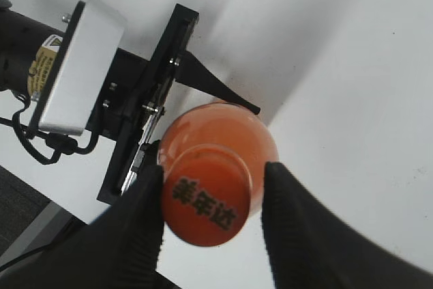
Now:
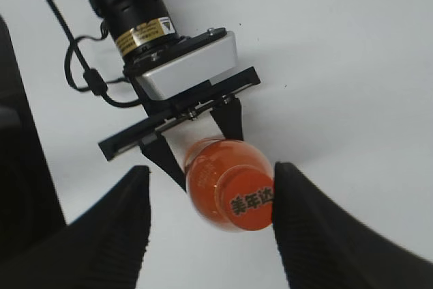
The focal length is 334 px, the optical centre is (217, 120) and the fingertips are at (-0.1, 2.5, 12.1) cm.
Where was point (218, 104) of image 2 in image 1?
[174, 72]
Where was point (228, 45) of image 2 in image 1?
[93, 16]
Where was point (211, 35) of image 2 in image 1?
[69, 23]
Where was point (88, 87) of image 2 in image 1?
[55, 150]
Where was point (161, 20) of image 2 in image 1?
[47, 44]
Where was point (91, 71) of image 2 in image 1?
[50, 135]
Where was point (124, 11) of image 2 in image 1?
[8, 68]
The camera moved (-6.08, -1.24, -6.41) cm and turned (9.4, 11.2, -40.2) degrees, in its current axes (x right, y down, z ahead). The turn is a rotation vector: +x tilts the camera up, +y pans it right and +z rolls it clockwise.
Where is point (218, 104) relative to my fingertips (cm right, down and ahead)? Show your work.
Same point in image 1: (174, 72)
Lens distortion: small
With the camera's turn undone = (174, 72) rotated by (-9.4, -11.2, 40.2) degrees = (136, 83)
Shift in x = 136 - 218 = -82 px
Pixels from centre = 136 - 217 = -81 px
Depth = (focal length * move right - pixels from centre * move ahead) / shift = (334 * (-6.08) - (-81) * (-6.41)) / (-82) = (-2030.72 - 519.21) / (-82) = -2549.93 / (-82) = 31.1 cm
Right of the camera = (x - centre x) * depth / focal length = (218 - 217) * 31.1 / 334 = 0.1 cm
Down from the camera = (y - centre y) * depth / focal length = (104 - 120) * 31.1 / 334 = -1.5 cm
From the fingertips = (right, down, depth) - fingertips = (0.1, -1.5, 31.1) - (-0.1, 2.5, 12.1) = (0.2, -4.0, 19.0) cm
Is that point where the fingertips would close? no
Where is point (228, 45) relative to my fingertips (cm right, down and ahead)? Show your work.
Same point in image 1: (93, 16)
Lens distortion: small
With the camera's turn undone = (93, 16) rotated by (-9.4, -11.2, 40.2) degrees = (110, -13)
Shift in x = 110 - 228 = -118 px
Pixels from centre = 110 - 217 = -107 px
Depth = (focal length * move right - pixels from centre * move ahead) / shift = (334 * (-6.08) - (-107) * (-6.41)) / (-118) = (-2030.72 - 685.87) / (-118) = -2716.59 / (-118) = 23.0 cm
Right of the camera = (x - centre x) * depth / focal length = (228 - 217) * 23.0 / 334 = 0.8 cm
Down from the camera = (y - centre y) * depth / focal length = (45 - 120) * 23.0 / 334 = -5.2 cm
From the fingertips = (right, down, depth) - fingertips = (0.8, -5.2, 23.0) - (-0.1, 2.5, 12.1) = (0.9, -7.7, 10.9) cm
Is that point where the fingertips would close? no
